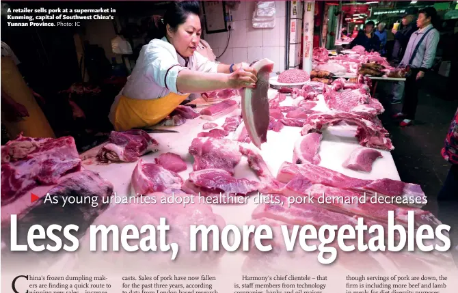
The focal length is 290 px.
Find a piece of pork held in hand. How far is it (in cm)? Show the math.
Pixel: (258, 104)
Edge pixels: (254, 145), (262, 59)
Span in the image = √((262 − 254)² + (145 − 59)²) = 86 px
Physical span ≈ 34.9 cm
Depth = focal length × physical span ÷ span in the image = 290 × 34.9 ÷ 86 = 117.7 cm
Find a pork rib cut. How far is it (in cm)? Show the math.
Pixel: (352, 182)
Edge pixels: (279, 169), (424, 196)
Span in the image = √((424 − 279)² + (196 − 169)²) = 147 px
Physical span ≈ 53.9 cm
Depth = focal length × physical span ÷ span in the image = 290 × 53.9 ÷ 147 = 106.3 cm
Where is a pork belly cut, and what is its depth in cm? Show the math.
Pixel: (362, 132)
Edge pixels: (308, 117), (390, 139)
Span in the image = √((390 − 308)² + (139 − 117)²) = 85 px
Physical span ≈ 40.0 cm
Depth = focal length × physical span ÷ span in the image = 290 × 40.0 ÷ 85 = 136.5 cm
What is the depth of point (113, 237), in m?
0.88
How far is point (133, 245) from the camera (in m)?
0.87
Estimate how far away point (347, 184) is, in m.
1.06
